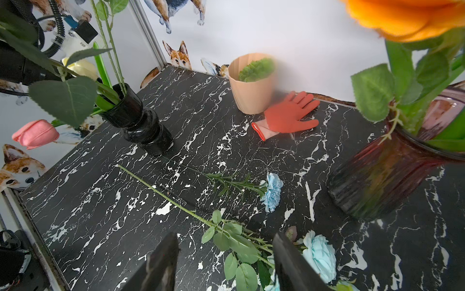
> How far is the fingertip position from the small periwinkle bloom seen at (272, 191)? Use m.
0.271
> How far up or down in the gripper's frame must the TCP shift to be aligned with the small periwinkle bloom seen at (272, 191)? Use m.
down 0.145
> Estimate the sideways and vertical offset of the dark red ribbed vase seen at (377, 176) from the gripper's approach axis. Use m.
right 0.216 and down 0.051
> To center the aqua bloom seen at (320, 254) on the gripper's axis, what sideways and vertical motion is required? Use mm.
right 145 and down 162
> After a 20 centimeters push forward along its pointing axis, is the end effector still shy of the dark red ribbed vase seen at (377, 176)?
no
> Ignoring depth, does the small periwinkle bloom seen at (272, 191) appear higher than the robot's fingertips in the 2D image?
yes
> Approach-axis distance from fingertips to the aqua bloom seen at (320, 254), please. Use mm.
95
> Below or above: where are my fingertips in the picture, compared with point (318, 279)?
above
